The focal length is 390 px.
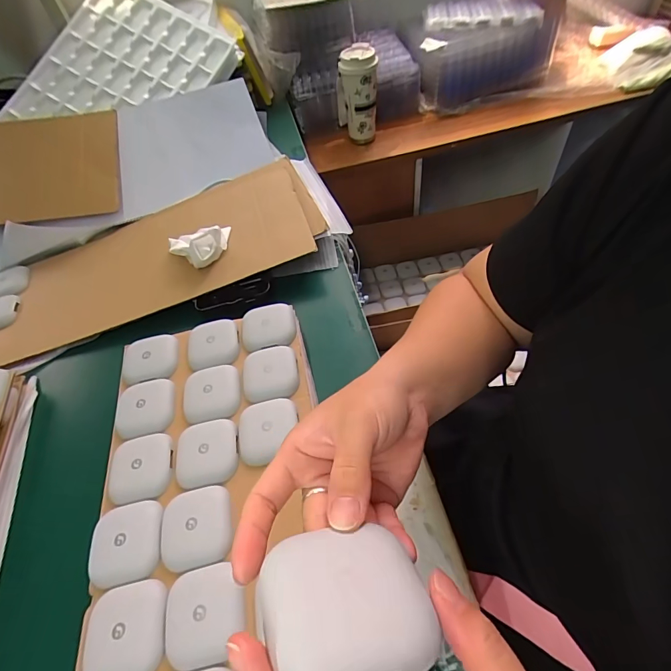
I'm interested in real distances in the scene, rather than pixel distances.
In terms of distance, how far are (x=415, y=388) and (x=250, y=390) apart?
8.86 inches

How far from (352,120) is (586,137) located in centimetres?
60.9

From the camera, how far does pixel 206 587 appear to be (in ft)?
1.056

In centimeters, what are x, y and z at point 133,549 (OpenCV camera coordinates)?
(-18.0, 19.1, 35.0)

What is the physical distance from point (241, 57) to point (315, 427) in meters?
0.936

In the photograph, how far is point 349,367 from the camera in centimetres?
49.2

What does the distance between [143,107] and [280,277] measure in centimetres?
50.6

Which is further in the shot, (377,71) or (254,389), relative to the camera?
(377,71)

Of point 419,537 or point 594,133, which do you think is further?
point 594,133

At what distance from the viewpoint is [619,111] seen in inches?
38.78

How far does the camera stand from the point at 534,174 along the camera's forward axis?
1044 millimetres

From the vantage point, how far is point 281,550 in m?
0.172

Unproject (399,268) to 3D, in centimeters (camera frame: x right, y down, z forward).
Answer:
(19.2, -20.1, 117.2)

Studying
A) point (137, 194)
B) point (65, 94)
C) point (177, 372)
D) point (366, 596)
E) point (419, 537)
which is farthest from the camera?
point (137, 194)

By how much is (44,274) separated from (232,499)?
0.538 m

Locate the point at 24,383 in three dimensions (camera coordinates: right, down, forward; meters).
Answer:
(-0.417, 0.065, 0.527)

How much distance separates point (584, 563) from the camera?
14.48 inches

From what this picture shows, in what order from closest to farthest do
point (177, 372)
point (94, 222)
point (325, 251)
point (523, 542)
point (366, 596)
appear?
point (366, 596) → point (523, 542) → point (177, 372) → point (325, 251) → point (94, 222)

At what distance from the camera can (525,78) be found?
101.3 centimetres

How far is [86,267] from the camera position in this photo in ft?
2.078

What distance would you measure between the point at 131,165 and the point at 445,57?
2.525 feet

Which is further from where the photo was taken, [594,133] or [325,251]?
[594,133]

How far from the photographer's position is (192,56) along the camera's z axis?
825 millimetres
